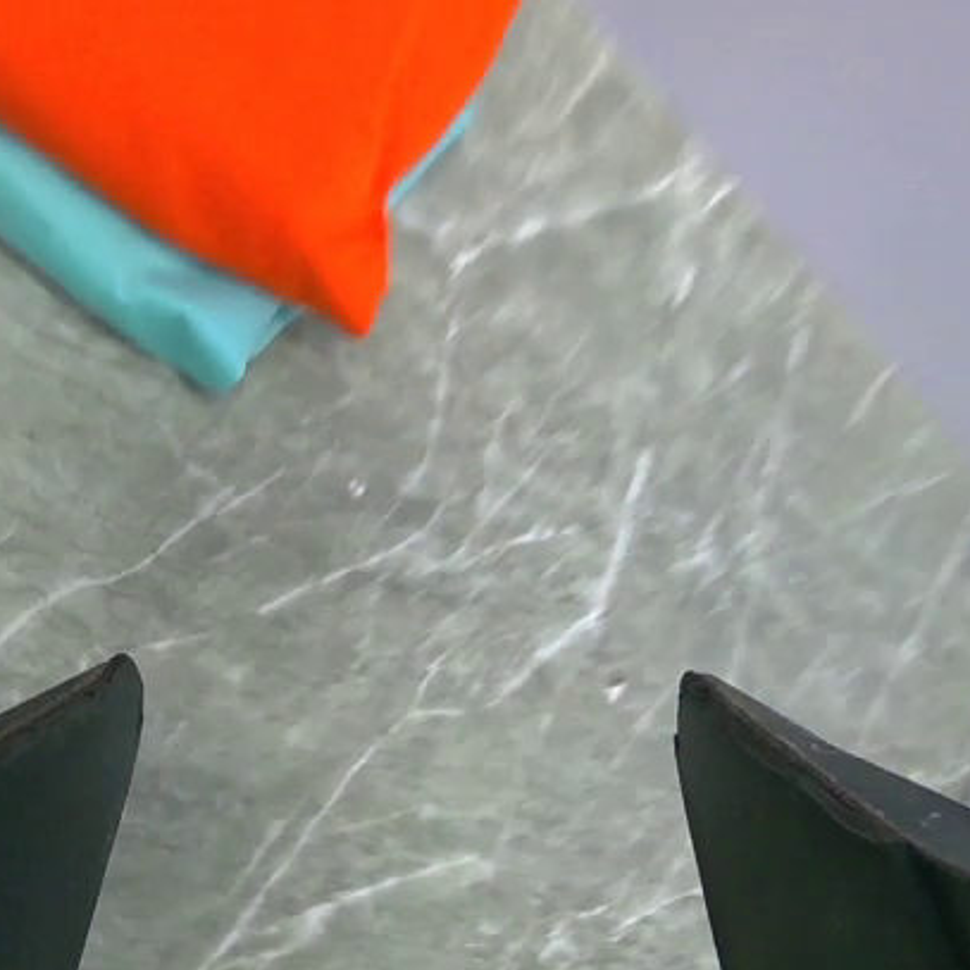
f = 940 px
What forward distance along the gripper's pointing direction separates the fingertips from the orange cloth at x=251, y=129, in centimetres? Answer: 22.7
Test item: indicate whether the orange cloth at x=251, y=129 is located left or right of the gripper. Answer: left
